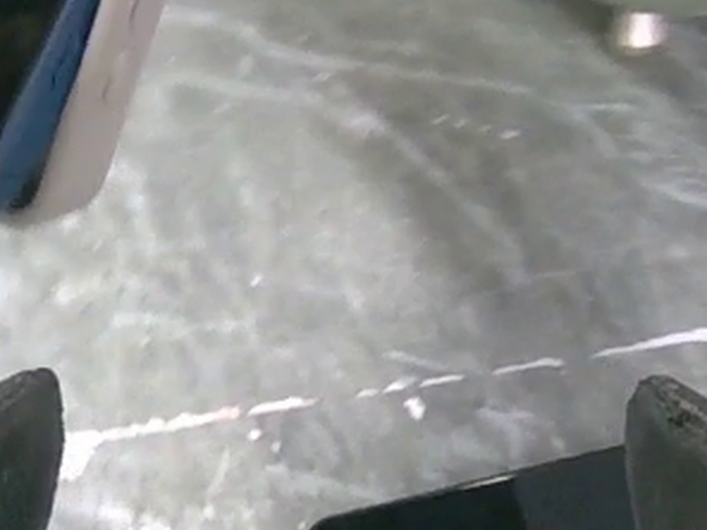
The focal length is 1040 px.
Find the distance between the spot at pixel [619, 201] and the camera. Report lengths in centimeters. about 43.7 cm
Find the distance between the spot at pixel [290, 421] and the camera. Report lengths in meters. about 0.375 m
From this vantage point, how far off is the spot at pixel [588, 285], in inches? about 16.5 in
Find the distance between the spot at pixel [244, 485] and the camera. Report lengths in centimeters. about 36.4 cm
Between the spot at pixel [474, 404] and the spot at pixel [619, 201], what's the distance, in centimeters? about 11.4 cm
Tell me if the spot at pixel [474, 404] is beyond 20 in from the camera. no
